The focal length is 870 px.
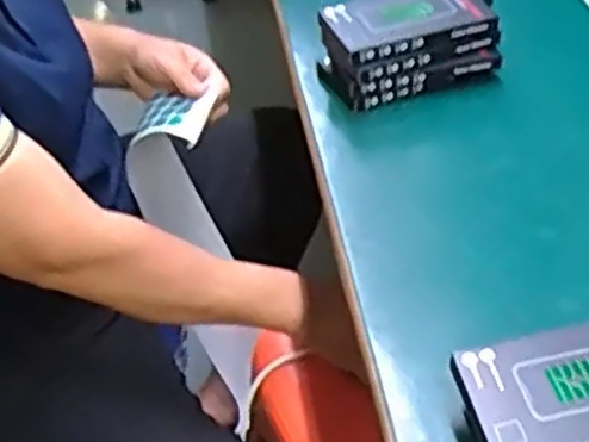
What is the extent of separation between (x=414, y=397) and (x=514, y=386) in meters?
0.074

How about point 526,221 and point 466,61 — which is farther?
point 466,61

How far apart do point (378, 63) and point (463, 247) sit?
7.09 inches

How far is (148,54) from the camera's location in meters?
0.895

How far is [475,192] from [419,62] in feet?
0.436

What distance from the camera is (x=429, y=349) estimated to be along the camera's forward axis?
0.528 m

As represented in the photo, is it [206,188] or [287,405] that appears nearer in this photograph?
[287,405]

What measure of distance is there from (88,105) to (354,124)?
10.52 inches

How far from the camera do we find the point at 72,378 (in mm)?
827

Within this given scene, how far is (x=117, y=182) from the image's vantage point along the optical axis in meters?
0.883

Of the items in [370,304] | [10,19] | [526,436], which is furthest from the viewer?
[10,19]

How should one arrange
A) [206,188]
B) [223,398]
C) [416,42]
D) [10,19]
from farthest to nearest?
[223,398] > [206,188] > [10,19] > [416,42]

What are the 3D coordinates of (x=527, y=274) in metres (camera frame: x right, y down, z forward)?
(0.159, 0.036, 0.578)

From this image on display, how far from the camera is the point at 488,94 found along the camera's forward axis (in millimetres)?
746

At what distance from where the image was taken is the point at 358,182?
0.656m

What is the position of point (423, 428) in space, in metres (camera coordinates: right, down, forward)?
(0.073, 0.117, 0.478)

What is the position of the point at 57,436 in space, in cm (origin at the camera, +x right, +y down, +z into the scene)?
(-22.2, 20.4, 82.0)

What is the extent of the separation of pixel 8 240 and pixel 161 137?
0.747ft

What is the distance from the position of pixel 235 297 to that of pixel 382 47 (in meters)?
0.243

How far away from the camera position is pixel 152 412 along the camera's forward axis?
32.01 inches

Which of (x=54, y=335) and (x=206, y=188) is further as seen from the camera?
(x=206, y=188)

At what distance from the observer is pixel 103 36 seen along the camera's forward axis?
3.005ft

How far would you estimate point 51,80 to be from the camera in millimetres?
776
